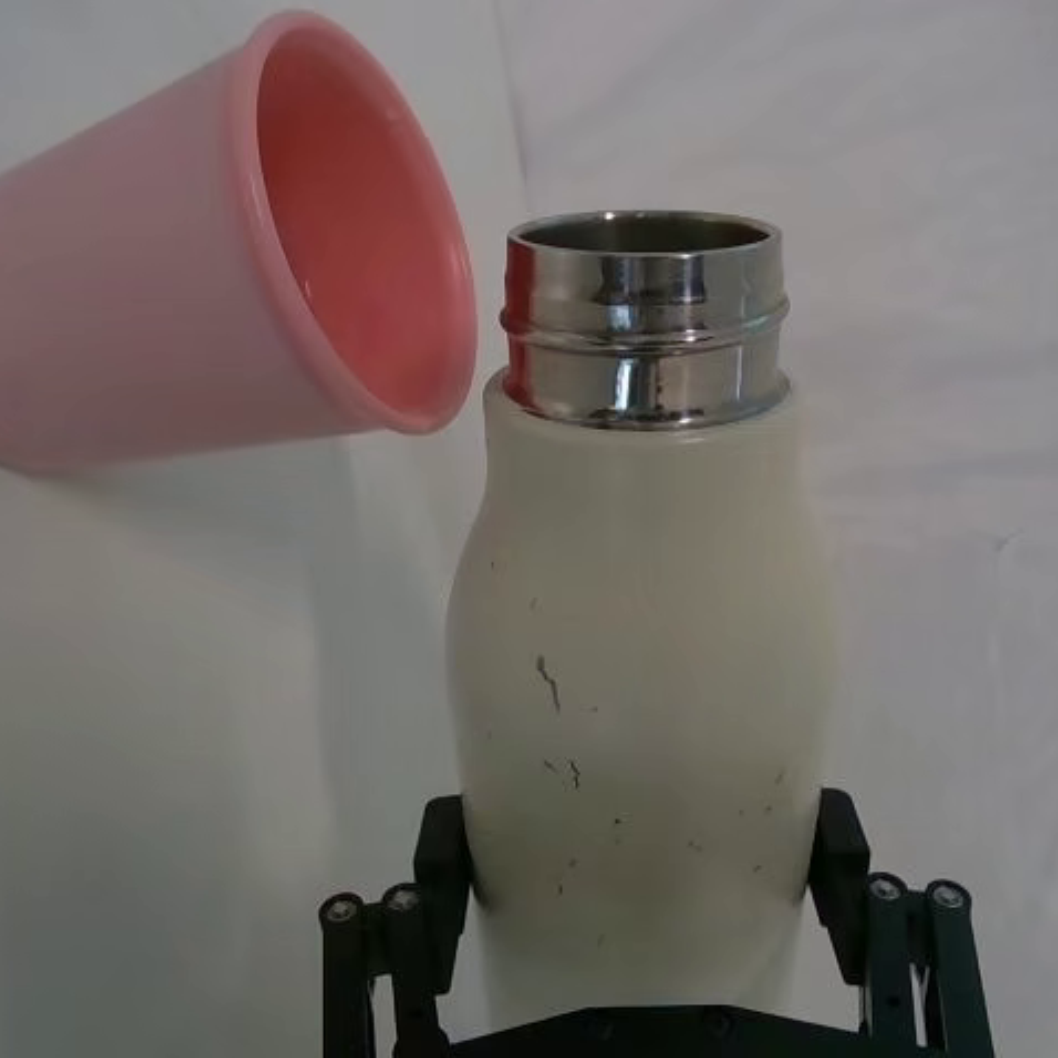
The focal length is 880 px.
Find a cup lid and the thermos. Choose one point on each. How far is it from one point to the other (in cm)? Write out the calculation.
Cup lid: pixel (178, 286), depth ≈ 12.1 cm
Thermos: pixel (645, 707), depth ≈ 12.2 cm
Difference across the image ≈ 8.8 cm
Depth difference = 12.2 - 12.1 = 0.1 cm
Total distance = sqrt(difference across the image^2 + depth difference^2) = sqrt(8.8^2 + 0.1^2) = 8.8 cm
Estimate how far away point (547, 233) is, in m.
0.125
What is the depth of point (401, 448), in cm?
31.1
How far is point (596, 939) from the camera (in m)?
0.143
